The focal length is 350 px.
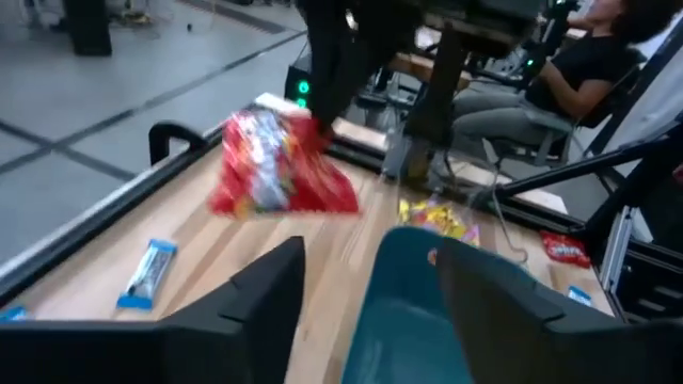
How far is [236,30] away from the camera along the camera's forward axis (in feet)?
13.950

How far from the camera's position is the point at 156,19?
3.848m

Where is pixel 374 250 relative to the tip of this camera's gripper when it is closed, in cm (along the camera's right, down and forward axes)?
(3.6, 6.5, 42.0)

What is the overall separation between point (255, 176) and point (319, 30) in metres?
0.088

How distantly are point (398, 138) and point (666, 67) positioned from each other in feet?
11.520

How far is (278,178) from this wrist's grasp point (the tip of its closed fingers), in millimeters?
75

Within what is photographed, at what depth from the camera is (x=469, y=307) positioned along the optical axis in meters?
0.086

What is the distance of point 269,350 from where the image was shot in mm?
72

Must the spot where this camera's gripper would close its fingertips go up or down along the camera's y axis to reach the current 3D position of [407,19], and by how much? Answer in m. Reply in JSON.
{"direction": "up", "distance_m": 0.106}

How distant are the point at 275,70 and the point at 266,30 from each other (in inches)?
57.91

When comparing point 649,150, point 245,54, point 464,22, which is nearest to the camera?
point 464,22

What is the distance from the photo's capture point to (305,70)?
7.113ft

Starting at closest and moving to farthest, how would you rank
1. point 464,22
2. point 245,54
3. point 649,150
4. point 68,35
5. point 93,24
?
point 464,22 < point 649,150 < point 93,24 < point 68,35 < point 245,54

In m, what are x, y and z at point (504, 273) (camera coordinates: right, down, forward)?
(0.037, 0.018, 0.079)

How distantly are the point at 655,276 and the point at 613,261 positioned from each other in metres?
0.160

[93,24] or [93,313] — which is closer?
[93,313]

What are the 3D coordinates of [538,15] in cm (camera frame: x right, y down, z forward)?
(9.1, -8.4, 15.9)

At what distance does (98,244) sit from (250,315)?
1.503 ft

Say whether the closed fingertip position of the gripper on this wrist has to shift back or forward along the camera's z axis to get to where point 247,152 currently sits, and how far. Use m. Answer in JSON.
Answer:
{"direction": "forward", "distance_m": 0.062}

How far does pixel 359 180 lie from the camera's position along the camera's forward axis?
26.40 inches

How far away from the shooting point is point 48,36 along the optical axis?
9.383 feet

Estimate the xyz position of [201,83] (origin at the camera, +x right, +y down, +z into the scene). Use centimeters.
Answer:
(-119.5, -93.4, 288.3)

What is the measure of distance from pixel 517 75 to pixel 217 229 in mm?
1750

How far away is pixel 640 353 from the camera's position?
43 mm

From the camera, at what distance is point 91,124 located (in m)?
2.075

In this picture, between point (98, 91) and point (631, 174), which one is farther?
point (98, 91)

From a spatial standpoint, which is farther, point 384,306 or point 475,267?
point 384,306
